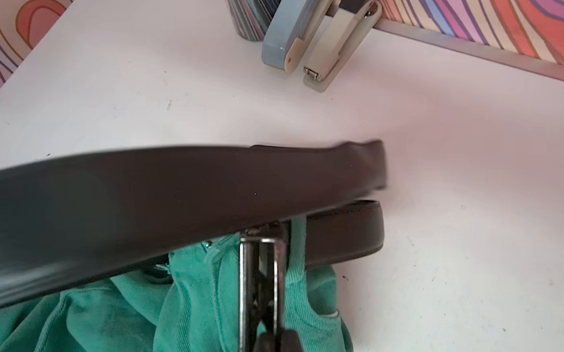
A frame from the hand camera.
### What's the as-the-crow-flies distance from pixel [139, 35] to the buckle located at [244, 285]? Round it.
53cm.

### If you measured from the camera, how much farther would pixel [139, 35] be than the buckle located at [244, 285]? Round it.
42cm.

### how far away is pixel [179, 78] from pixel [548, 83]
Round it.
47cm.

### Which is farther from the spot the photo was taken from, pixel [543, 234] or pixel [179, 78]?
Pixel [179, 78].

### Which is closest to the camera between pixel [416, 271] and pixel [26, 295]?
Pixel [26, 295].

